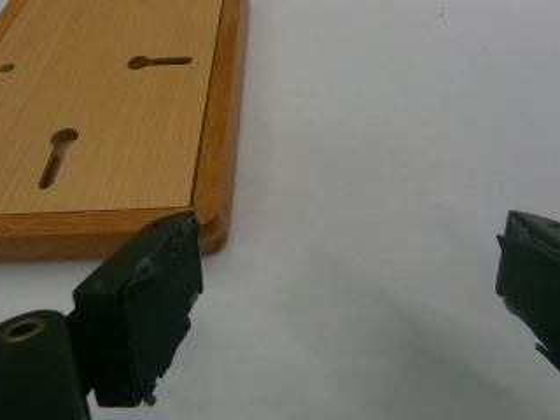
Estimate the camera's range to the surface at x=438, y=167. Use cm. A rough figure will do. about 15cm
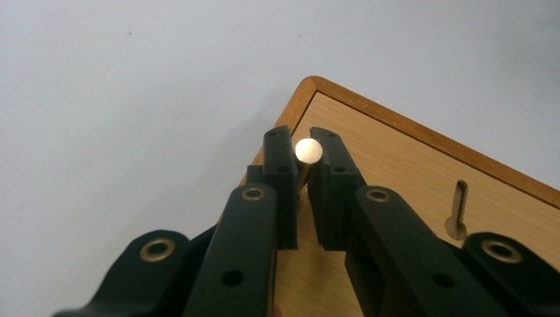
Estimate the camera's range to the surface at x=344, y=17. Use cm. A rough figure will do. about 23cm
